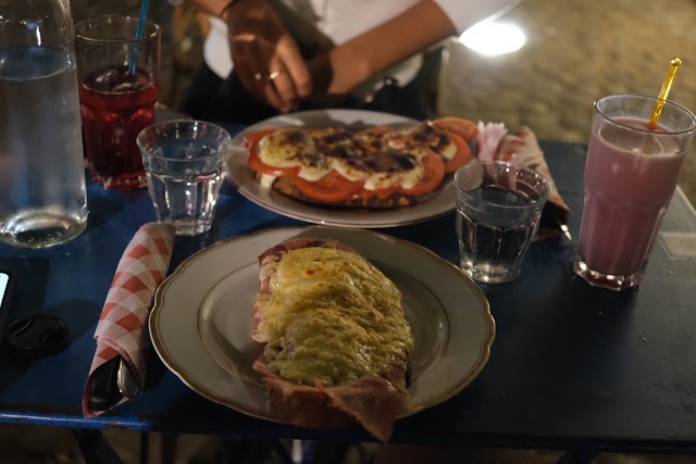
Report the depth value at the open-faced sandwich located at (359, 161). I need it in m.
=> 1.111 metres
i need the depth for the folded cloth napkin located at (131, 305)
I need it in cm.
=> 90.8 centimetres
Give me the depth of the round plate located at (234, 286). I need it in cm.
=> 95.3 centimetres
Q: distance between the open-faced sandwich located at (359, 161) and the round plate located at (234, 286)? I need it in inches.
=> 8.6 inches
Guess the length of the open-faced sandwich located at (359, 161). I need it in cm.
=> 21.0 centimetres
